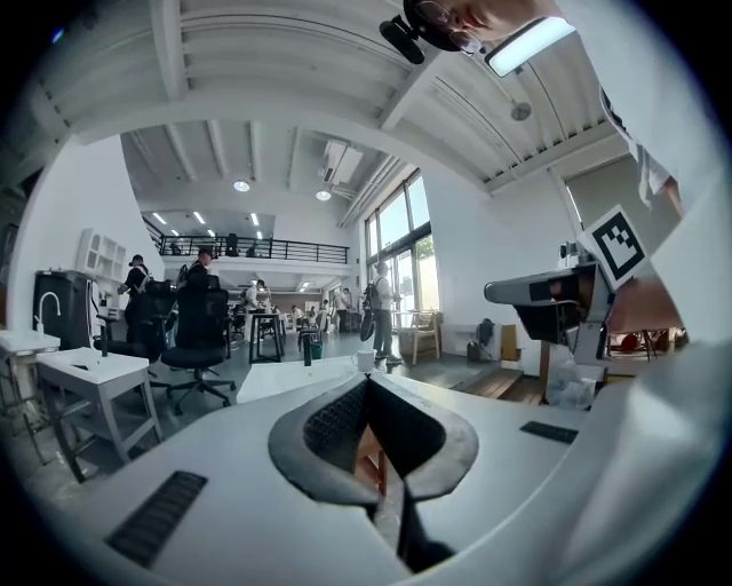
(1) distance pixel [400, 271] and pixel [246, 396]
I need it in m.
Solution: Somewhere around 4.859 m.
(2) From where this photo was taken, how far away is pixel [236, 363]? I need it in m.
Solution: It's about 2.244 m away.
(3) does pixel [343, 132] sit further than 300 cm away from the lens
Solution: No
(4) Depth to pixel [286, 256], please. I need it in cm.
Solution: Its depth is about 665.5 cm.
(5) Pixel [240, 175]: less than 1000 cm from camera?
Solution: Yes
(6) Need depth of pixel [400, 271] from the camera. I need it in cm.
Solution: Around 502.7 cm.
